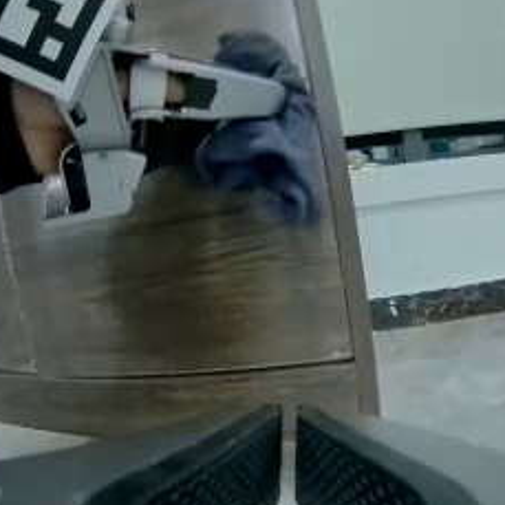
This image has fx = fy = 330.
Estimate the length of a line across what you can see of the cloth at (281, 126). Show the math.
Actual size ≈ 7.5 cm
Endpoints: (215, 126), (318, 126)
Apparent size = 318 - 215 = 103 px
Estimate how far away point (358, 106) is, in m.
0.92
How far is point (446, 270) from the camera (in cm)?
81.4
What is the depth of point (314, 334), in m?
0.29
